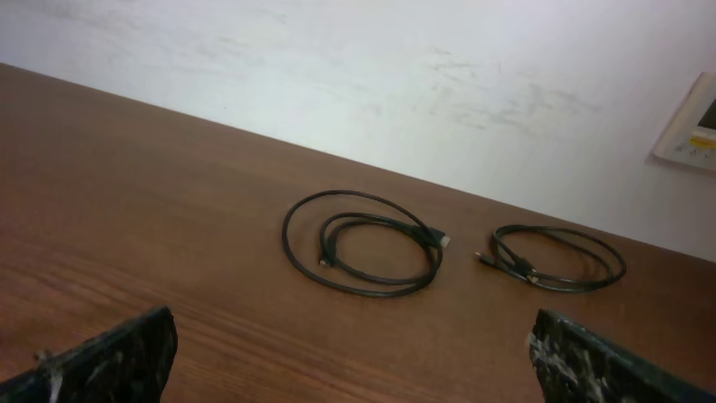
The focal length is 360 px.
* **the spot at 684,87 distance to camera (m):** 0.491
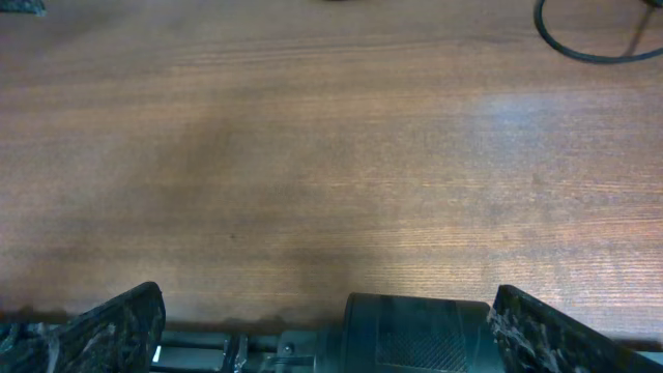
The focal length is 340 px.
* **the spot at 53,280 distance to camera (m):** 0.359
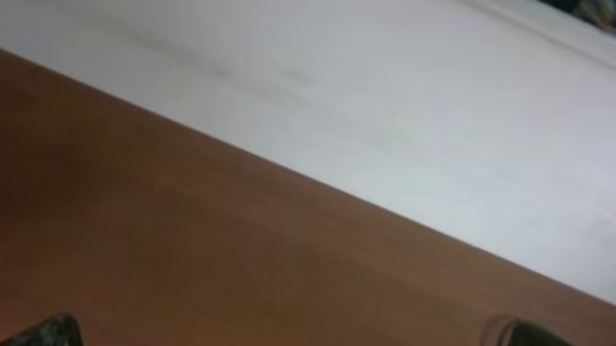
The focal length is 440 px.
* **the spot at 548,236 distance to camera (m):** 0.761
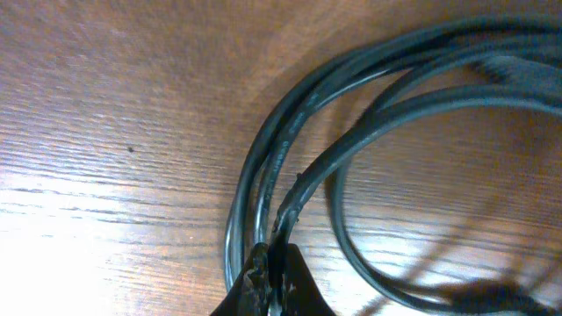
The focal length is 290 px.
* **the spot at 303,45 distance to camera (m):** 0.107
